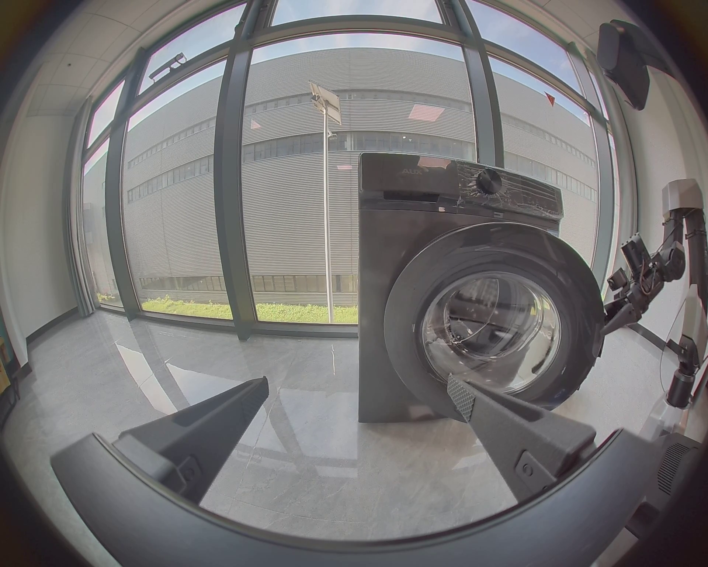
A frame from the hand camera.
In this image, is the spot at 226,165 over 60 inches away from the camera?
nope

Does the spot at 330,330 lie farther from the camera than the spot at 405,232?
yep

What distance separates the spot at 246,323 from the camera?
44.3 inches

